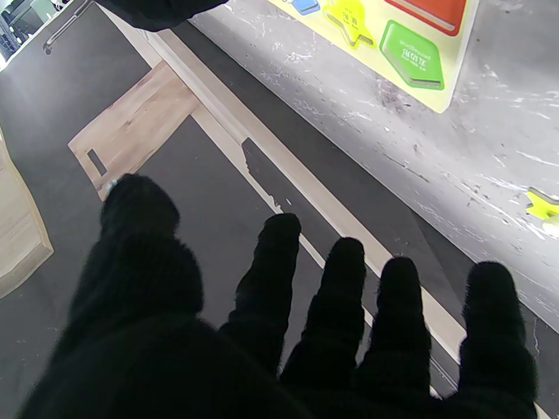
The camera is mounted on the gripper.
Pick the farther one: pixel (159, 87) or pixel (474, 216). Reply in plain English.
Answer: Between pixel (159, 87) and pixel (474, 216), the object deeper in the scene is pixel (159, 87).
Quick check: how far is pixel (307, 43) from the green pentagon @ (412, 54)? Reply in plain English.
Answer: The Euclidean distance from pixel (307, 43) to the green pentagon @ (412, 54) measures 11.9 centimeters.
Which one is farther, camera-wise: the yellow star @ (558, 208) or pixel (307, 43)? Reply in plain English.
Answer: Looking at the yellow star @ (558, 208) and pixel (307, 43), the one further back is pixel (307, 43).
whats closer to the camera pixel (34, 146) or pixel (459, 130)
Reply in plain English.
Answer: Looking at pixel (34, 146) and pixel (459, 130), the camera sits closer to pixel (459, 130).
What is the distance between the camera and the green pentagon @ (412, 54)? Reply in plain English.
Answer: The green pentagon @ (412, 54) appears at a camera distance of 17.8 centimeters.
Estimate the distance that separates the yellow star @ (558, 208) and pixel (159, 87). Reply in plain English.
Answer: The 3D distance between the yellow star @ (558, 208) and pixel (159, 87) comes to 67.2 centimeters.
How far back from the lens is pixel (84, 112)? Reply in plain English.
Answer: Measured from the camera, pixel (84, 112) is 66.4 centimeters away.
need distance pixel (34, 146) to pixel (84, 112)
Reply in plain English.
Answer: From pixel (34, 146) to pixel (84, 112) it is 12.7 centimeters.
